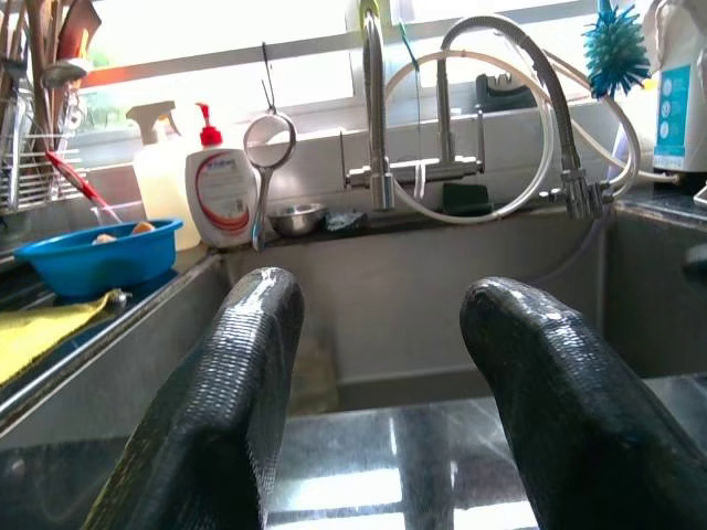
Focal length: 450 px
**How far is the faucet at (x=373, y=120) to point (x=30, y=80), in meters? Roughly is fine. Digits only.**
0.43

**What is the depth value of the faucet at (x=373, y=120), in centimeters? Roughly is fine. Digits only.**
44

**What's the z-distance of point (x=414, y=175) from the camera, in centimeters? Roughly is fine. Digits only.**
57

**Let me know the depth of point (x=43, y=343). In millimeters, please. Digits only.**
332

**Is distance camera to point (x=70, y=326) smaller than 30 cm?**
No.

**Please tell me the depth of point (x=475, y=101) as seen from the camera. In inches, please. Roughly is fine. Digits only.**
26

